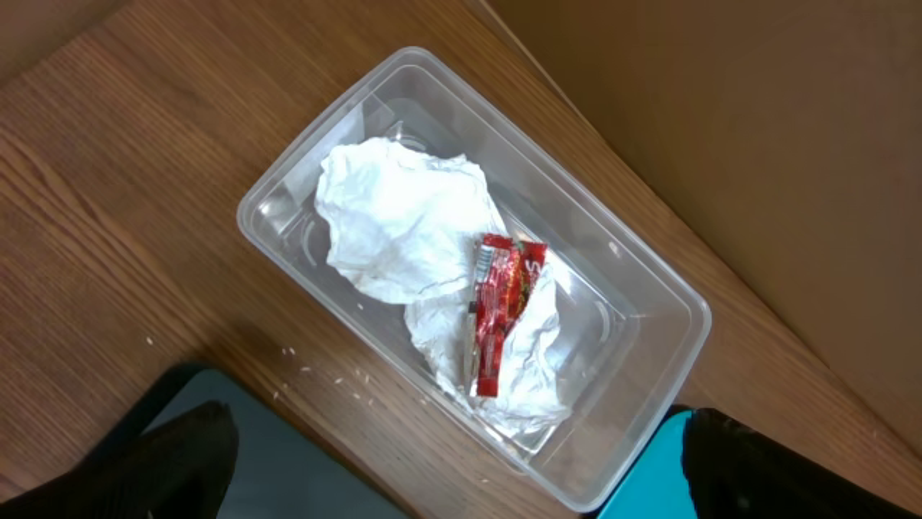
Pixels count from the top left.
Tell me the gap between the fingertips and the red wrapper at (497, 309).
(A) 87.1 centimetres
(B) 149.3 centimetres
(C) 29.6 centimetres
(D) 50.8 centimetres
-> C
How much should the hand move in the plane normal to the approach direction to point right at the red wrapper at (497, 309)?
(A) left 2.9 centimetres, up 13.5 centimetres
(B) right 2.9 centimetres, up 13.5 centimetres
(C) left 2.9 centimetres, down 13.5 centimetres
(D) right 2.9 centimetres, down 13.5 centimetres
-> D
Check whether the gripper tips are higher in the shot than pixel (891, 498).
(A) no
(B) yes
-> B
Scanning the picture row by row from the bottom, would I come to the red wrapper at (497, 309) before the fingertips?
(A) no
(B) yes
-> A
